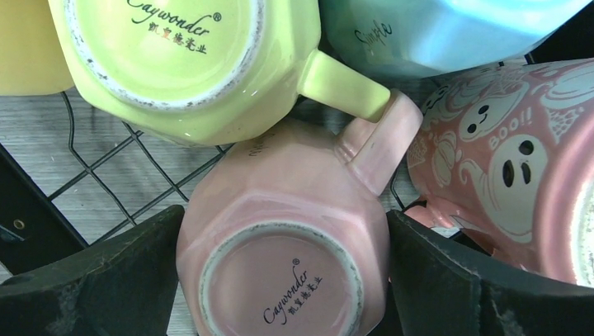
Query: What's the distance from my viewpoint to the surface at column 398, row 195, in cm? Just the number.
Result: 23.7
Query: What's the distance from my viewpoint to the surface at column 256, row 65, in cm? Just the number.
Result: 8.9
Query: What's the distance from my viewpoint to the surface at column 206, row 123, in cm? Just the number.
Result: 9.5
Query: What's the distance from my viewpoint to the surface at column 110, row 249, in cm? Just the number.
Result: 9.5
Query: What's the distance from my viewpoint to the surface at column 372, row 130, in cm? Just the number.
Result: 13.8
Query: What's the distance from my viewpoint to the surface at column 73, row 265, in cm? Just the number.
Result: 8.4
